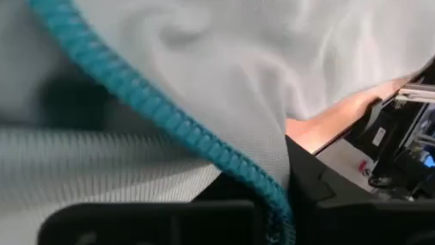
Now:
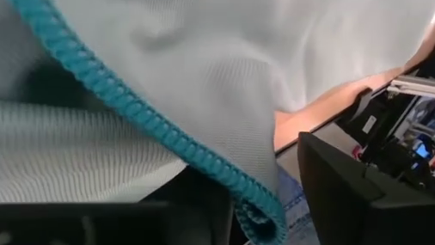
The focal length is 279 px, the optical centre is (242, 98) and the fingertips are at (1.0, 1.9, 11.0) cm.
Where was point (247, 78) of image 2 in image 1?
[265, 87]
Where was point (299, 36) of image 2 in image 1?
[319, 41]
